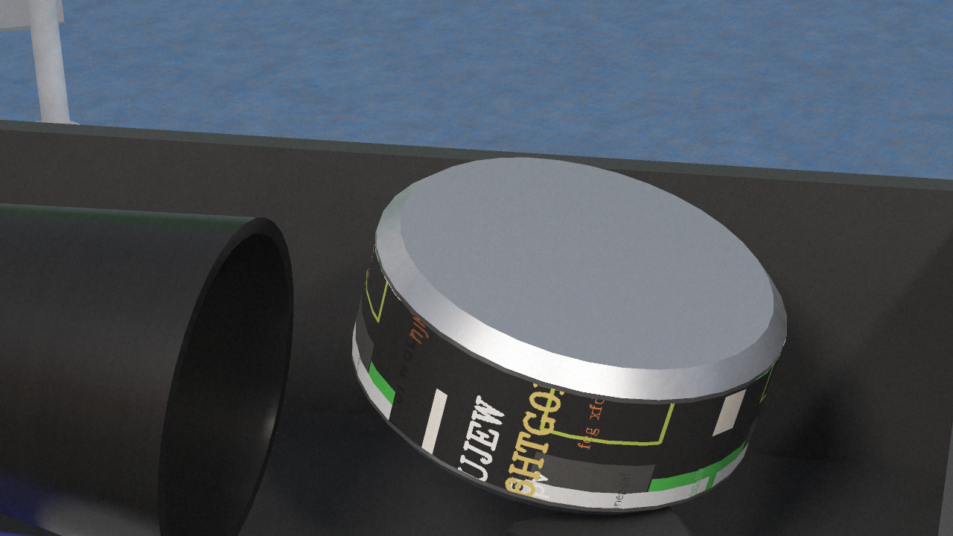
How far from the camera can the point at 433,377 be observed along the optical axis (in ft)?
1.264

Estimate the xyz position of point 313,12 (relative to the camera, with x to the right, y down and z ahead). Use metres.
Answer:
(-0.326, -0.512, 4.077)

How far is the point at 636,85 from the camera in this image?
3584mm

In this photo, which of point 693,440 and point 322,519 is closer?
point 693,440

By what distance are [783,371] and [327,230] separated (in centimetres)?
11.7

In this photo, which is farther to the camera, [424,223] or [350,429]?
[350,429]

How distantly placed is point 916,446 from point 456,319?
15.4 centimetres

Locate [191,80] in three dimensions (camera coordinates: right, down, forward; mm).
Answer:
(-517, -340, 3694)

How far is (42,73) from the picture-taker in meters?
2.044

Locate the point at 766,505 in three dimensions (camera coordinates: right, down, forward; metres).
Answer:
(0.068, 0.055, 0.475)

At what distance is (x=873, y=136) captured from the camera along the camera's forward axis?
330.1 cm

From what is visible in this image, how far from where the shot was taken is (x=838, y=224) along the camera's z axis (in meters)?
0.468

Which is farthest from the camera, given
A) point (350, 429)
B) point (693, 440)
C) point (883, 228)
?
point (350, 429)

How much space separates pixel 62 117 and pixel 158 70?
1714 mm

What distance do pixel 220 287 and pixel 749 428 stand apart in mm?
109

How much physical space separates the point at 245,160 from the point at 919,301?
0.166 m

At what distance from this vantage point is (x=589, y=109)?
3.475m

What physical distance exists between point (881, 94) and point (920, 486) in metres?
3.092

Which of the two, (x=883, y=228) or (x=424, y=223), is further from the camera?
(x=883, y=228)

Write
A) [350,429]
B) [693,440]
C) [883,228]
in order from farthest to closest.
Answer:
[350,429]
[883,228]
[693,440]

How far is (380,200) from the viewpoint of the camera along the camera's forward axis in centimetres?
49.8

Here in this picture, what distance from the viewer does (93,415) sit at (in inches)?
13.91

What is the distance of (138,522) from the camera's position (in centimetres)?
35.8
